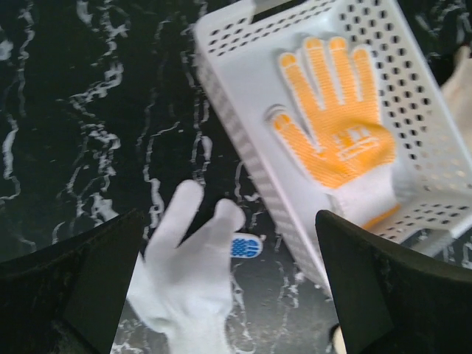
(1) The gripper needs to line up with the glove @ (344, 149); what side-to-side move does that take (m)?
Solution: Close to 0.131 m to the right.
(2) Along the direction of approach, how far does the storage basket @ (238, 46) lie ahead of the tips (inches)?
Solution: Around 9.3 in to go.
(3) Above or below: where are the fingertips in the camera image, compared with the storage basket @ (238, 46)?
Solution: In the camera image, the fingertips are below the storage basket @ (238, 46).
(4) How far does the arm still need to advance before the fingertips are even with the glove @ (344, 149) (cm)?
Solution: Looks like 16.0 cm.
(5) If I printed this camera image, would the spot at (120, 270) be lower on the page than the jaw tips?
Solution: Yes.
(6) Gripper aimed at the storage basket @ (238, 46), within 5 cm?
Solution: Yes.
